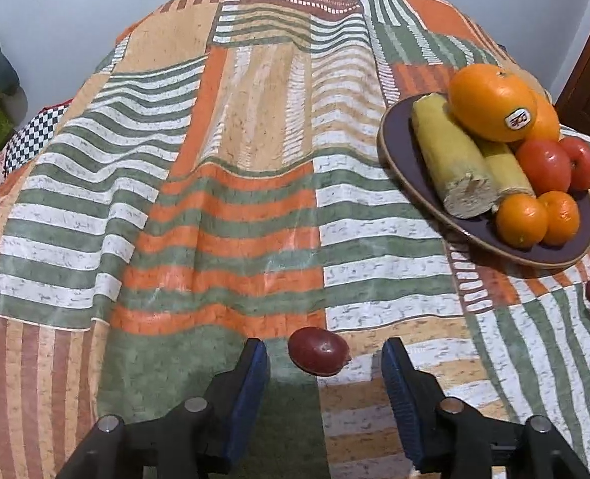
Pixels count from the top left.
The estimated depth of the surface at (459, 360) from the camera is 12 centimetres.
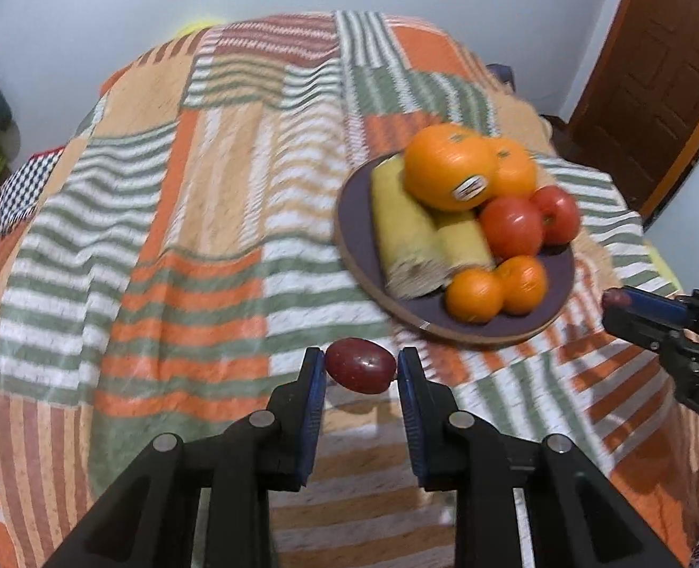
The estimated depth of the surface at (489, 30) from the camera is 108 centimetres.
